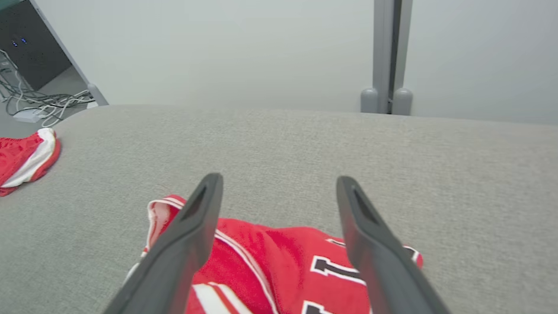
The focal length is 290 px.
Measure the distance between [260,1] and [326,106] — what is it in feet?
0.905

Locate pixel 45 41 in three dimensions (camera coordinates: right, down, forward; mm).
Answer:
(-1529, -760, 1882)

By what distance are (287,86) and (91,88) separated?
0.761 meters

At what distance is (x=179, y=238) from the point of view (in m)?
0.076

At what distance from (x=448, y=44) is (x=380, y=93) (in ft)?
0.522

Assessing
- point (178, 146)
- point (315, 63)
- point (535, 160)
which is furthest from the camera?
point (315, 63)

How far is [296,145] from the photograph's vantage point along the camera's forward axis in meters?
0.363

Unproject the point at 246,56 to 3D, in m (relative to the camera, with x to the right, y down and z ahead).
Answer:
(-0.080, -0.246, 0.712)

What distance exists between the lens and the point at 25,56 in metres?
1.775

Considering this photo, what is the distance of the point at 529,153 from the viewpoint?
0.943ft

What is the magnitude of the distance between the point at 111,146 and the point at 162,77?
492 mm

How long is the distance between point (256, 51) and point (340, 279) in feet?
2.011

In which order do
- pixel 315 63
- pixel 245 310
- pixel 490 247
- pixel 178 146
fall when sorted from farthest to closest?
pixel 315 63
pixel 178 146
pixel 490 247
pixel 245 310

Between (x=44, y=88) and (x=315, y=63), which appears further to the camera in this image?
(x=44, y=88)

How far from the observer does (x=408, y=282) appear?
68mm

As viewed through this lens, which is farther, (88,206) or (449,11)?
(449,11)

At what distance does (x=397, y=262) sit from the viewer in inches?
2.86

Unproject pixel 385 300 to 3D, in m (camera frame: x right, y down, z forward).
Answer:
(0.026, 0.034, 0.067)

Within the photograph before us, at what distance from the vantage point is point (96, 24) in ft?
2.714

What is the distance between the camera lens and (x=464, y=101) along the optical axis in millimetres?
586

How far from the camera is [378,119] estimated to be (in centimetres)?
38.4

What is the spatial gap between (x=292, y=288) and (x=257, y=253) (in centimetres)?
3.9
